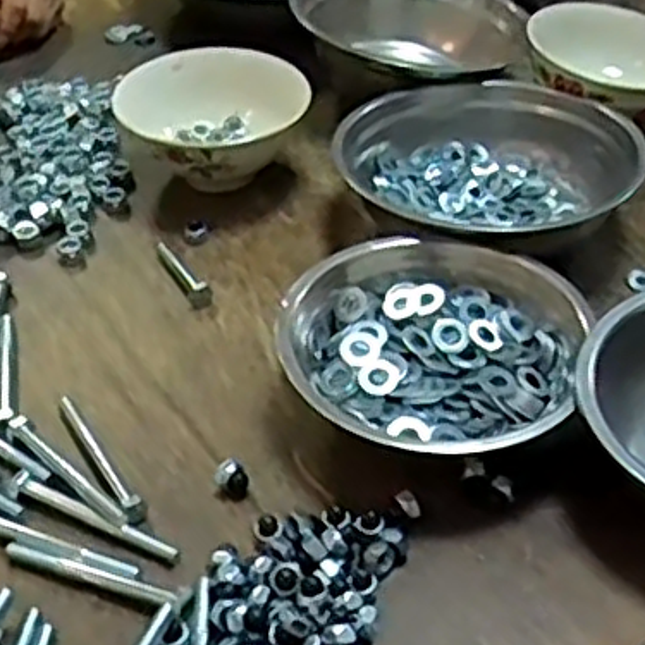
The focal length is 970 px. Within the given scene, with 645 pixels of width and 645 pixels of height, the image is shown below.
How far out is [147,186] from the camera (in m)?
0.78

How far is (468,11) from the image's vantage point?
91.3 cm

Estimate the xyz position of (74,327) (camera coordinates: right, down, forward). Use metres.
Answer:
(-0.166, 0.005, 0.657)

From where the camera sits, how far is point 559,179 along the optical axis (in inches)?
29.87

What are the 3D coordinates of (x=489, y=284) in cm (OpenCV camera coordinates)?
(10.9, -2.4, 62.8)

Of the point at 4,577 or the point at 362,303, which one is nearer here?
the point at 4,577

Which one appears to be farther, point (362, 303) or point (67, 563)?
point (362, 303)

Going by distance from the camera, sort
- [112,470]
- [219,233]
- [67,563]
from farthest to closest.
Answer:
1. [219,233]
2. [112,470]
3. [67,563]

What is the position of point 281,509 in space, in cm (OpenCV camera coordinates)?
(-2.3, 10.5, 53.5)

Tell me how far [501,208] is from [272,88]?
0.20 meters

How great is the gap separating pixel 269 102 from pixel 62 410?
322 millimetres

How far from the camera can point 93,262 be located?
28.12 inches

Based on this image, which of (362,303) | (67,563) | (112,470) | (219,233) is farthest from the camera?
(219,233)

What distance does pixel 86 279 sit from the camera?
697 mm

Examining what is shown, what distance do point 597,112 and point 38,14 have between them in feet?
1.80

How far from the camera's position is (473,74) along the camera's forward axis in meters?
0.81

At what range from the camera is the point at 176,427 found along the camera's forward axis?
58.8cm

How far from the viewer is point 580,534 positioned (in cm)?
52.1

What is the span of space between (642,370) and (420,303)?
0.14m

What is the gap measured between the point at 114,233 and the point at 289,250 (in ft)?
0.45

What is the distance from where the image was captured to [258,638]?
1.483ft

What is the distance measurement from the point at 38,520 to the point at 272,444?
0.452 ft
